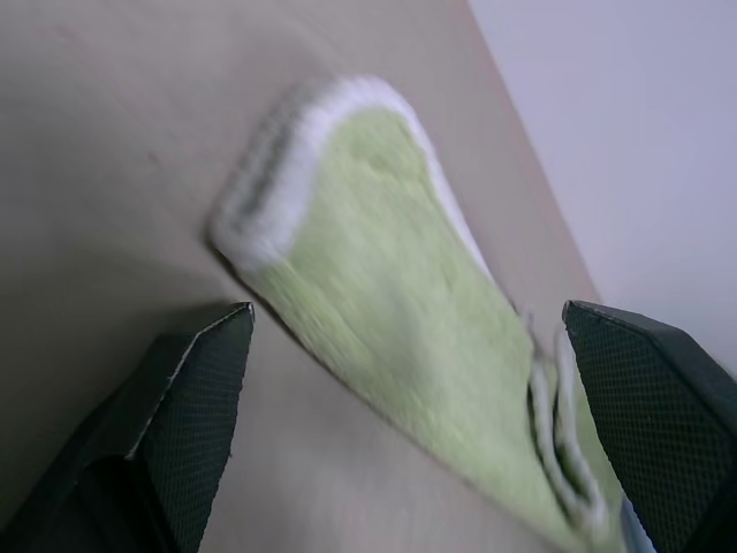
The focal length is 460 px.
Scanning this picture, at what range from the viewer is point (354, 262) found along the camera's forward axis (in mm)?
131

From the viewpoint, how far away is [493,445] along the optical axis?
199mm

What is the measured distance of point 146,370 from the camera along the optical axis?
0.066m

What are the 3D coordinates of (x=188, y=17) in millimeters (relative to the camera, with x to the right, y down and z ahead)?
(-46, -66, 113)

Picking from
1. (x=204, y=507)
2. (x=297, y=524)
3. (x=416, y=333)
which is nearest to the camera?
(x=204, y=507)

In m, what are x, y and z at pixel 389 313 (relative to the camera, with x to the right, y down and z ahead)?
(0.007, 0.012, 0.146)

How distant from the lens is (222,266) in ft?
0.336

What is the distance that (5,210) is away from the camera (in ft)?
0.230

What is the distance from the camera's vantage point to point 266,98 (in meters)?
0.127

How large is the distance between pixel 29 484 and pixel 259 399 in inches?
1.72

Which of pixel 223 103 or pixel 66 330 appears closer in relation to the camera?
pixel 66 330

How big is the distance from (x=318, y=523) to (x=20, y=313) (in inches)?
3.03

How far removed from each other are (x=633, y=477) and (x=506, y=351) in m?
0.168

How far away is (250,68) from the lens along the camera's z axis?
0.126 m

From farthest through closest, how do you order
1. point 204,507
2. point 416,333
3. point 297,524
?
point 416,333, point 297,524, point 204,507

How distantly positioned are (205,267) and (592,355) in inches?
3.25

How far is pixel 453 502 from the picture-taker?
163 millimetres

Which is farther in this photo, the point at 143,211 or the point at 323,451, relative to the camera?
the point at 323,451

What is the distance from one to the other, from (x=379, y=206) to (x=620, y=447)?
0.336ft

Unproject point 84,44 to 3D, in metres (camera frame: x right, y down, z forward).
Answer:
(-0.056, -0.046, 0.089)

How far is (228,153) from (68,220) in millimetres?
42

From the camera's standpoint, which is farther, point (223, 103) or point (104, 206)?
point (223, 103)

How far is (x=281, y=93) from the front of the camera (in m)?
0.135
